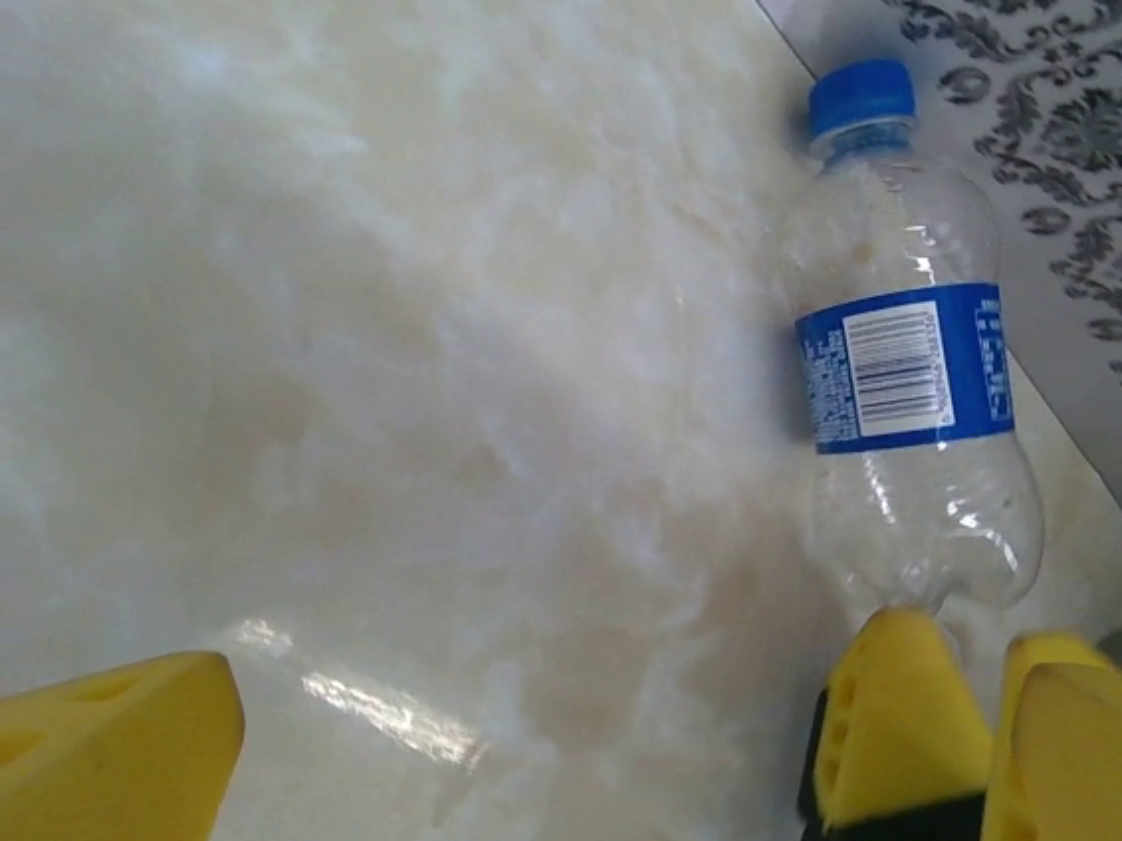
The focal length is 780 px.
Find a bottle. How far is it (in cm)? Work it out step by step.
Pixel: (926, 500)
Edge pixels: (875, 60), (934, 610)
Size in pixels = √((934 − 875)² + (610 − 60)²) = 553 px
Real size ≈ 16.6 cm
Depth = focal length × real size / size in pixels = 780 × 16.6 / 553 = 23.4 cm
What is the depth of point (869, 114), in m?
0.23
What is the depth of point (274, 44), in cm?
16.2
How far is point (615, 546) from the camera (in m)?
0.22
